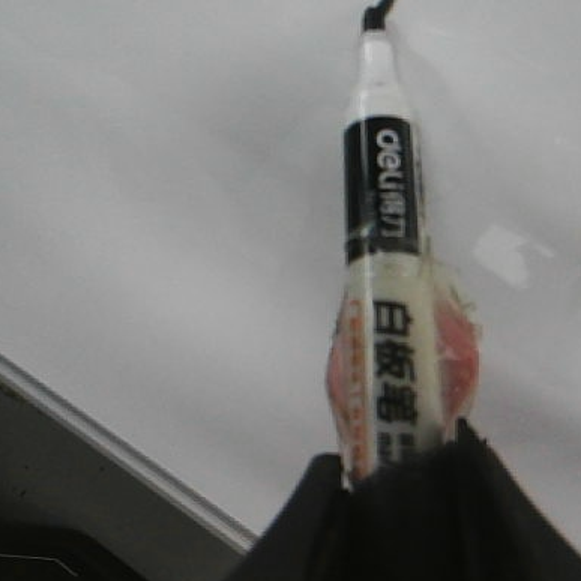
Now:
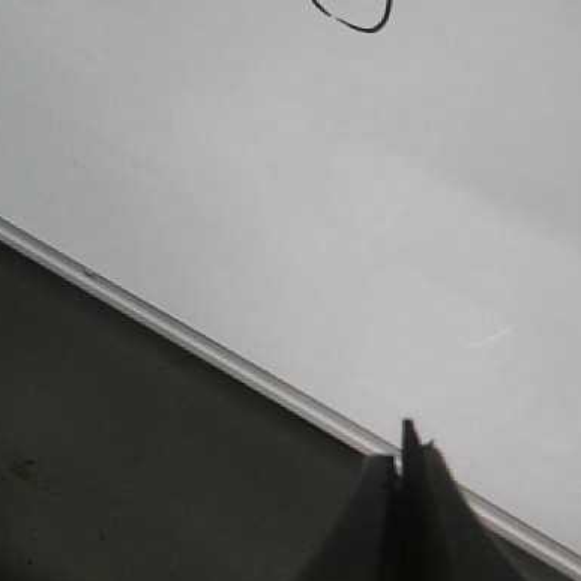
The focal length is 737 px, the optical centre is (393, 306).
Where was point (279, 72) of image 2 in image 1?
[196, 88]
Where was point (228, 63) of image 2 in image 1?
[100, 55]
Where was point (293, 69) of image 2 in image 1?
[220, 86]
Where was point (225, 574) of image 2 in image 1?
hidden
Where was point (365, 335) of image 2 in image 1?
hidden
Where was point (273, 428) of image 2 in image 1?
hidden
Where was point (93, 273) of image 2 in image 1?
out of view
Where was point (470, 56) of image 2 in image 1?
out of view
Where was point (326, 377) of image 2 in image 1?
hidden
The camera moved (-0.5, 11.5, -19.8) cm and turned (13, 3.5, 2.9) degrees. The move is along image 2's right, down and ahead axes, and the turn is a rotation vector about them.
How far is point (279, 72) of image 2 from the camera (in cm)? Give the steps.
Same point in image 1: (196, 88)
Lens distortion: small
Without the rotation = (196, 88) rotated by (-13, -3.5, -2.9) degrees = (149, 270)
Shift in y = 270 − 72 = 198 px
Pixels from centre = 270 − 306 = -36 px
Depth = (focal length × move down − pixels from centre × move ahead) / shift = (737 × 11.5 − (-36) × (-19.8)) / 198 = (8475.5 − 712.8) / 198 = 7762.7 / 198 = 39.2 cm
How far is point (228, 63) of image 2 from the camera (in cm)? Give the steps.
Same point in image 1: (100, 55)
Lens distortion: small
Without the rotation = (100, 55) rotated by (-13, -3.5, -2.9) degrees = (54, 243)
Shift in y = 243 − 63 = 180 px
Pixels from centre = 243 − 306 = -63 px
Depth = (focal length × move down − pixels from centre × move ahead) / shift = (737 × 11.5 − (-63) × (-19.8)) / 180 = (8475.5 − 1247.4) / 180 = 7228.1 / 180 = 40.2 cm
